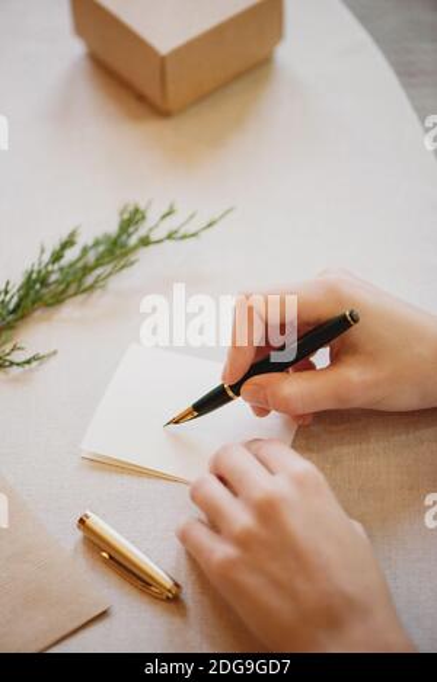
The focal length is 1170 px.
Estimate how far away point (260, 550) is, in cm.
57.0
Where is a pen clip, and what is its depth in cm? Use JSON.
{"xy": [136, 578], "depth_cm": 59.6}
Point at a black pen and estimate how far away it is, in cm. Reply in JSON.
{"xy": [271, 365], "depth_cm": 62.6}
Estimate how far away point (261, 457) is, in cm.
60.9
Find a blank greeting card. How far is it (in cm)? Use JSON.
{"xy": [156, 404], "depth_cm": 65.7}
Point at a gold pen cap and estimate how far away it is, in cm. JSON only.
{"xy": [128, 559], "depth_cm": 59.8}
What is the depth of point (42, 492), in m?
0.628
